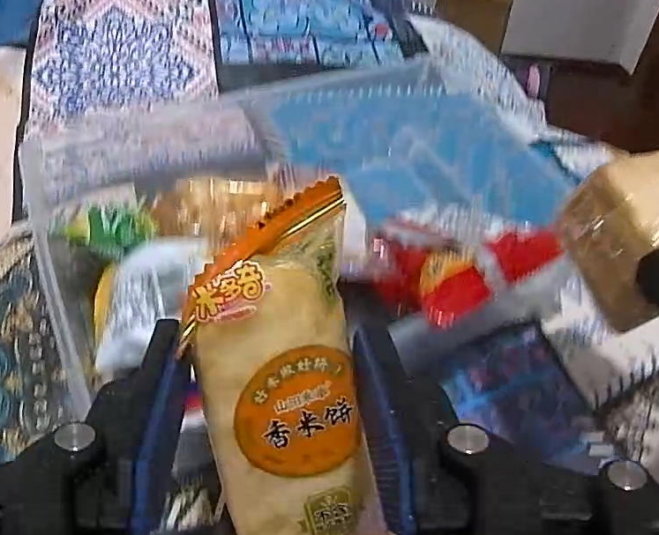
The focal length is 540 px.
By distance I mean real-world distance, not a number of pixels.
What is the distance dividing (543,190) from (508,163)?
38mm

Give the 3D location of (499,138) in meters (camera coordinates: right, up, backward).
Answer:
(0.144, 0.104, -0.429)

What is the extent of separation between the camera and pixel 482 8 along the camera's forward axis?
124.3 cm

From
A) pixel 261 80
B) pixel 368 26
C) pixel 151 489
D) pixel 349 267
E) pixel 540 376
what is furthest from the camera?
pixel 368 26

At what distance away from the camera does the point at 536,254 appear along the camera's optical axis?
23.4cm

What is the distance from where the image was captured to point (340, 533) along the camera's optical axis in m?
0.110

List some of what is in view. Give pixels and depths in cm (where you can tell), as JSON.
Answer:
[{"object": "red wrapper", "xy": [460, 271], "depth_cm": 21.8}, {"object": "biscuit block", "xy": [657, 234], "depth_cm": 15.3}, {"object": "orange-labelled rice cracker packet", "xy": [288, 405], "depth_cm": 10.6}, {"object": "clear plastic bin", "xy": [237, 122]}]

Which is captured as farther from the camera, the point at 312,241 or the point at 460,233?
the point at 460,233

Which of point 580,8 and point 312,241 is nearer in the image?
point 312,241

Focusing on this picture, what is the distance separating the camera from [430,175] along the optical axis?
360 mm

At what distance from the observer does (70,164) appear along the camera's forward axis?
33.2 cm

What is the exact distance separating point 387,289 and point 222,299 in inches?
5.48

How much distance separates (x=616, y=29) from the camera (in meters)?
1.849

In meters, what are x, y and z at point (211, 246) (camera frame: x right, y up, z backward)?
(-0.046, 0.008, -0.208)

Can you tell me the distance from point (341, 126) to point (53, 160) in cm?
20.9

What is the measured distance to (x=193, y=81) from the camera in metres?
0.441

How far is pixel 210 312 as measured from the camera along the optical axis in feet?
0.356

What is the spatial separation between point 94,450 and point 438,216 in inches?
8.90
